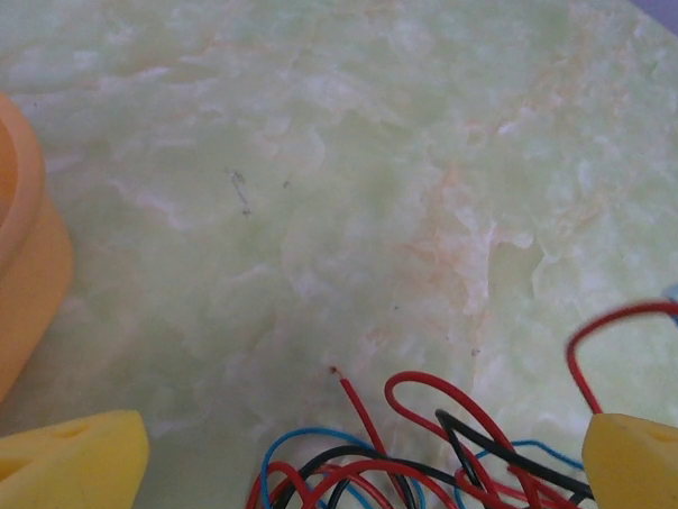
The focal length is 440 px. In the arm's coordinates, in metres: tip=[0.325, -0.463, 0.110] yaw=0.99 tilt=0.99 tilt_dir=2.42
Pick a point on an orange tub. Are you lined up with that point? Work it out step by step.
Orange tub: pixel (36, 250)
Where the gripper would land if lowered straight down: (316, 444)
Gap right in the picture: about -0.094 m
Gap up in the picture: about 0.047 m
Picture right, in the arm's axes = (cos(yaw), sin(yaw)) = (cos(0.99), sin(0.99)) = (0.549, 0.836)
Picture up, in the arm's axes = (-sin(yaw), cos(yaw)) = (-0.836, 0.549)
Move = gap right * picture right + gap up * picture up = -0.094 * (0.549, 0.836) + 0.047 * (-0.836, 0.549) = (-0.091, -0.053) m
Target = tip + move = (0.325, -0.463) + (-0.091, -0.053) = (0.234, -0.516) m
Length of the move = sqrt((-0.091)^2 + (-0.053)^2) = 0.105 m
Lined up (within 0.02 m)? 0.105 >= 0.02, so no
